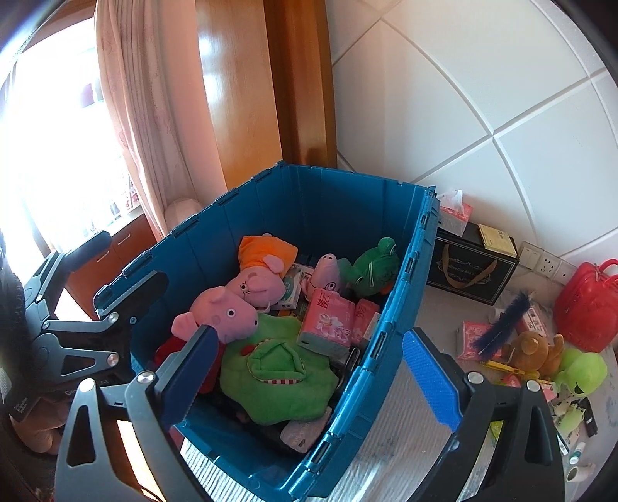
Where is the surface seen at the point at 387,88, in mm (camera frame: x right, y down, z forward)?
(209, -455, 476)

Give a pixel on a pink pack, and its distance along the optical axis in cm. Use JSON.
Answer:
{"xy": [471, 340], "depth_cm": 43.3}

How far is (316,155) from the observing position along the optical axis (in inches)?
24.52

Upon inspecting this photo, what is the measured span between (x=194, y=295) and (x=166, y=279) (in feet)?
1.12

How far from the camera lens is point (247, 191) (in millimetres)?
511

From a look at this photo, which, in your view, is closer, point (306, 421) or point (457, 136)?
point (306, 421)

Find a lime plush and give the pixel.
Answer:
(583, 370)

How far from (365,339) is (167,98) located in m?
1.46

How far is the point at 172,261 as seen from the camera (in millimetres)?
386

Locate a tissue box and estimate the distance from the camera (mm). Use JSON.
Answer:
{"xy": [456, 216], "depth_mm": 482}

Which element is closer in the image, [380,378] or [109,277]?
[380,378]

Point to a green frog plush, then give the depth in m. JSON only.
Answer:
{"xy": [374, 266], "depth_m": 0.481}

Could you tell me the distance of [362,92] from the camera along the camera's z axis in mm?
518

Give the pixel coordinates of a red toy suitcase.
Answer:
[587,304]

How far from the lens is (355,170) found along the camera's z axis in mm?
693

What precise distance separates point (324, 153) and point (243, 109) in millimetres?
284

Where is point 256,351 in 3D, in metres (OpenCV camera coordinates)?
(-0.086, 0.150, 0.368)

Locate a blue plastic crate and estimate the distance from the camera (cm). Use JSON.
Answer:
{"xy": [401, 278], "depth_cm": 26.1}

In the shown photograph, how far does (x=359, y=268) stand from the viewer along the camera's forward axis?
49.4 centimetres

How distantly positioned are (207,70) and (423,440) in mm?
1140

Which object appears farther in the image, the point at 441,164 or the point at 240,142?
the point at 240,142

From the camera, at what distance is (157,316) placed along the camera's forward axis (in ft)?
1.22

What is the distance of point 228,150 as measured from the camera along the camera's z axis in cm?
72.2
